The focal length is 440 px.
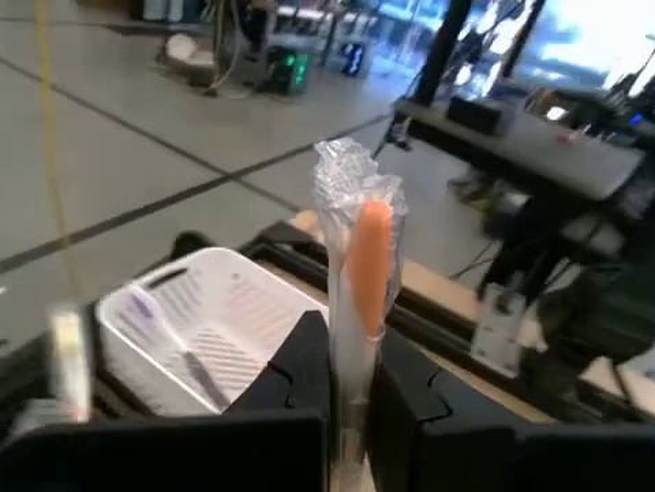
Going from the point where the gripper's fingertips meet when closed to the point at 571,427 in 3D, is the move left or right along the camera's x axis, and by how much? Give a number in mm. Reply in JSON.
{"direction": "right", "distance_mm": 17}

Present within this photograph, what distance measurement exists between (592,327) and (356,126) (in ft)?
13.81

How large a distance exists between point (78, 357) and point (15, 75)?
381.5 centimetres

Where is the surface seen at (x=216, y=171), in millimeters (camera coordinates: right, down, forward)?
(-705, -469, 2756)

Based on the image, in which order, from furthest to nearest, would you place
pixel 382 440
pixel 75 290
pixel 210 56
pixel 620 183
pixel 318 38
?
1. pixel 318 38
2. pixel 210 56
3. pixel 75 290
4. pixel 620 183
5. pixel 382 440

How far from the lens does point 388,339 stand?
87mm

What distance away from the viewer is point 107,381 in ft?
1.00

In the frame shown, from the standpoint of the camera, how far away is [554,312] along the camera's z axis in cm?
47.0

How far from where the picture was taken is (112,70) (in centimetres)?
386.3

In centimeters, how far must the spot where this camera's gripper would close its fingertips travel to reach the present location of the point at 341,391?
3.3

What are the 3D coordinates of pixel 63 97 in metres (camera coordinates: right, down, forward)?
(-1.891, -1.061, 3.035)

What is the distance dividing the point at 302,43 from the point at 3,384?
507.2cm

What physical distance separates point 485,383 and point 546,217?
1.437 ft

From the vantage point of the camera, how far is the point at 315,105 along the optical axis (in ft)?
15.59

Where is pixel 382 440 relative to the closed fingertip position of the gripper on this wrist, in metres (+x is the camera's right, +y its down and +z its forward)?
(0.006, 0.013, -0.035)

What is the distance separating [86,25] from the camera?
4.87 meters

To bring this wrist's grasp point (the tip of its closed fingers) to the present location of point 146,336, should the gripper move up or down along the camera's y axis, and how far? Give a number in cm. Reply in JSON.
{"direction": "down", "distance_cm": 4.7}

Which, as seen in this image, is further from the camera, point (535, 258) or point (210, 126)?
point (210, 126)

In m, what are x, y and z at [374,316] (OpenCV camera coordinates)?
(0.008, 0.012, 0.077)

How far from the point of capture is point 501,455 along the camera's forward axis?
3.9cm

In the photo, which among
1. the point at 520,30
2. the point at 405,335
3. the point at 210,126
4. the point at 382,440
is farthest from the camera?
the point at 210,126

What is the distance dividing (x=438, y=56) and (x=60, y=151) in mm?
2271

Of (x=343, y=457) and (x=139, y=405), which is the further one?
(x=139, y=405)

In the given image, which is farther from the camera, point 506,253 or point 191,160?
point 191,160

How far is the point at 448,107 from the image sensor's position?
98.5 centimetres

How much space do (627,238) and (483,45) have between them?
64.0 centimetres

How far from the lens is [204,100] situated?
385.3 centimetres
